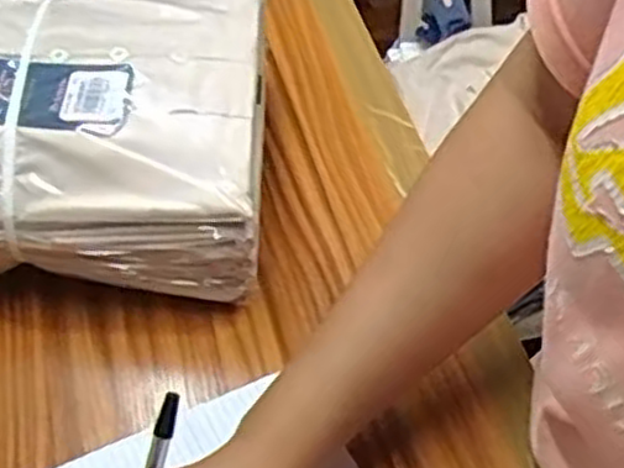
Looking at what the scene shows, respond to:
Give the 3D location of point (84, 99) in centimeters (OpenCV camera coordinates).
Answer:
(-12.1, -7.0, 46.9)

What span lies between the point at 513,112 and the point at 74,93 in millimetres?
234

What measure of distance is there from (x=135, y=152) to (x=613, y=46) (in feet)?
0.926

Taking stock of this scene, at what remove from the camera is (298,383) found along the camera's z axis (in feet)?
1.262

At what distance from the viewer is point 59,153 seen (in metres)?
0.455

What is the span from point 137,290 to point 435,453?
190 mm

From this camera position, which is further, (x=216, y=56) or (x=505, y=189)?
(x=216, y=56)

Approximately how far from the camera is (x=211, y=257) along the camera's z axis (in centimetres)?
45.5

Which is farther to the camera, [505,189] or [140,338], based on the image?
[140,338]

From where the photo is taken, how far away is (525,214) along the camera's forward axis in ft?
1.234

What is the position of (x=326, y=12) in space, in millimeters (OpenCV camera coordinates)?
(12, -175, 705)

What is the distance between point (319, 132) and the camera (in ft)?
1.966

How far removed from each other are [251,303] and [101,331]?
85 millimetres

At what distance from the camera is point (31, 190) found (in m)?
0.452

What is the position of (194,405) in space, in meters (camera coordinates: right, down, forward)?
(-0.062, 0.091, 0.448)

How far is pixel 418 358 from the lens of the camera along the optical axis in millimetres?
381

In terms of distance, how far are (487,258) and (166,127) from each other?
0.617 ft

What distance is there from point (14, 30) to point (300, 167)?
18.9 centimetres

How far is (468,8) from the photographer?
4.169 ft

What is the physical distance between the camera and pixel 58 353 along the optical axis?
0.470 metres
